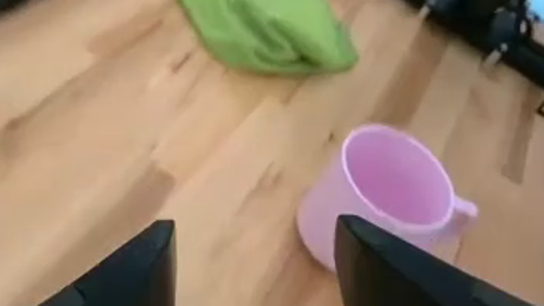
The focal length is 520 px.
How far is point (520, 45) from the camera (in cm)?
68.2
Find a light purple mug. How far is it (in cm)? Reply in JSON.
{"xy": [393, 196], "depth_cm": 39.3}
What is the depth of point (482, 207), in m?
0.50
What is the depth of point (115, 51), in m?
0.47
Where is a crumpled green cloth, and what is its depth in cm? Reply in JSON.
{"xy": [264, 18], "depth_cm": 48.8}
